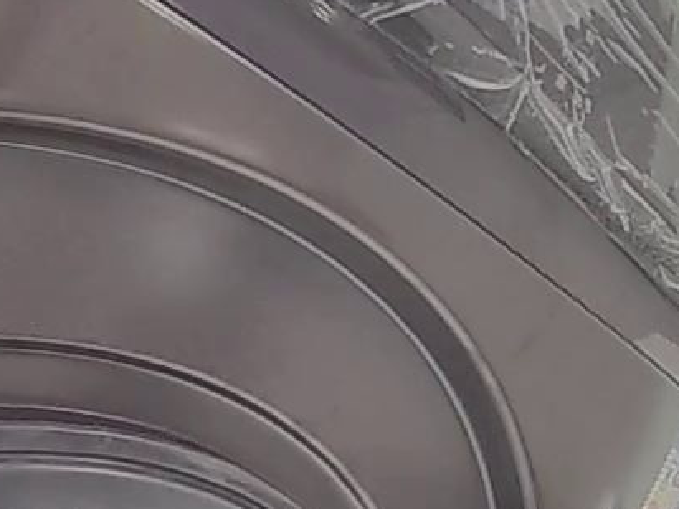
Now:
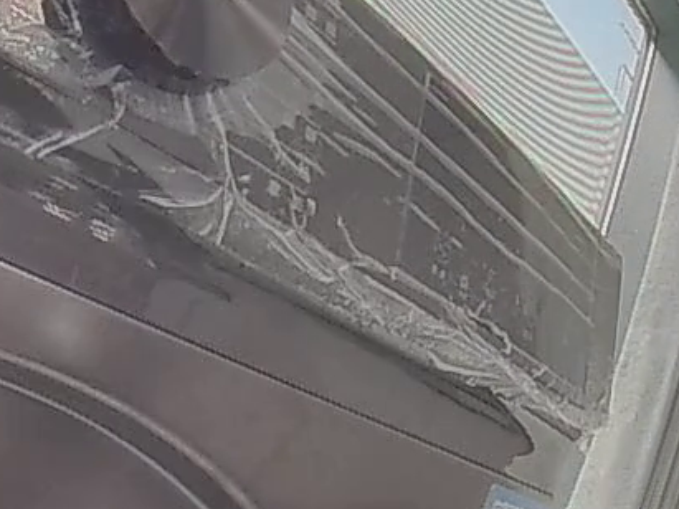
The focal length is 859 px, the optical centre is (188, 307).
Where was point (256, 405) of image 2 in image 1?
[516, 293]
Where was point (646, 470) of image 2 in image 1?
out of view
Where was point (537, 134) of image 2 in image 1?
out of view
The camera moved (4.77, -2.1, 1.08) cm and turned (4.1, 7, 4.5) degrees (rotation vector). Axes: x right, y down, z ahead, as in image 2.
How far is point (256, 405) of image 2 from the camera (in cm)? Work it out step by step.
Same point in image 1: (516, 293)
Lens distortion: too large to triangulate
Depth ≈ 24.8 cm
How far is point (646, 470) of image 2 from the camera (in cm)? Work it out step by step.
Same point in image 1: out of view, so can't triangulate
Depth ≈ 176.6 cm
